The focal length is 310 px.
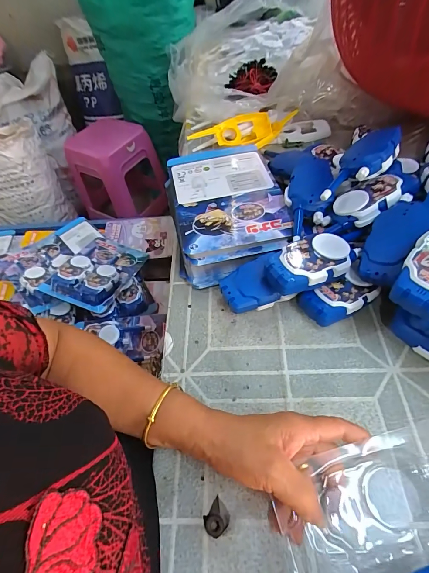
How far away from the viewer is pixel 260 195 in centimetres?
48.4

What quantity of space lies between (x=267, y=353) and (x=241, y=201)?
242 mm

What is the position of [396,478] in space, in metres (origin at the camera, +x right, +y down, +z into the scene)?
(0.169, 0.178, 0.284)

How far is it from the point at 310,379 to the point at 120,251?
686 mm

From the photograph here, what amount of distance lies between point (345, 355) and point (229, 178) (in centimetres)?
33.4

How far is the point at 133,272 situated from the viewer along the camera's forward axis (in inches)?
32.88

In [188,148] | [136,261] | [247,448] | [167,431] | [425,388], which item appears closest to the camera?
[247,448]

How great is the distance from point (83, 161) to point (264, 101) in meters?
0.931

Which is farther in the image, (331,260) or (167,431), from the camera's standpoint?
(331,260)

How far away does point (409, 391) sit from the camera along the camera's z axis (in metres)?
0.330

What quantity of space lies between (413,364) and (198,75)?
36.53 inches

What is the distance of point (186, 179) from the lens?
530mm

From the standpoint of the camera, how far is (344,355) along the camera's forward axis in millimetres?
359

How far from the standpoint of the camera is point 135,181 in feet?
5.351

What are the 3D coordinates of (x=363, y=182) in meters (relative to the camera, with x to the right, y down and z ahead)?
(0.208, -0.145, 0.425)

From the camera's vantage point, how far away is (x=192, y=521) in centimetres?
27.9

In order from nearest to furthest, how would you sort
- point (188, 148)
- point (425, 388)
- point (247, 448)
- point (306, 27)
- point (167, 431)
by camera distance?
point (247, 448)
point (167, 431)
point (425, 388)
point (188, 148)
point (306, 27)

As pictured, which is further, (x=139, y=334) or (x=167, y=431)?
(x=139, y=334)

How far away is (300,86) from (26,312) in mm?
729

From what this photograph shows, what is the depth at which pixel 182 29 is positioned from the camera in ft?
4.112

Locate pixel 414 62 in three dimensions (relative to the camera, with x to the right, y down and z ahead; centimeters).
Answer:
(34.0, -37.9, 51.8)

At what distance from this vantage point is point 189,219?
1.515 ft

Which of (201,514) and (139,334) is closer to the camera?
(201,514)
